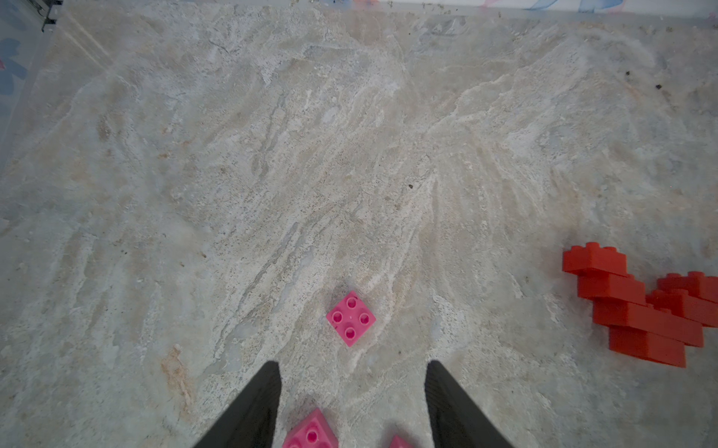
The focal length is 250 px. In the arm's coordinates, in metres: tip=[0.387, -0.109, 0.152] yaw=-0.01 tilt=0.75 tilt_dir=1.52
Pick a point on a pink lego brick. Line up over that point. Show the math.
Pink lego brick: at (350, 318)
Spot straight below the gripper: (348, 335)
Offset right in the image ≈ 0.002 m
Offset up in the image ≈ 0.013 m
Image right, in the arm's axes = (cos(yaw), sin(yaw)) = (cos(-0.01), sin(-0.01)) = (1.000, -0.010)
Image up, in the arm's axes = (-sin(yaw), cos(yaw)) = (0.010, 1.000)
Move = offset right · image right + offset up · image up = 0.002 · (1.000, -0.010) + 0.013 · (0.010, 1.000) = (0.002, 0.013) m
Goal = tip + move = (0.387, -0.109) + (0.002, 0.013) = (0.389, -0.096) m
Distance to move = √(0.002² + 0.013²) = 0.013 m
Lined up before the move (within 0.02 m)? 0.013 < 0.02, so yes
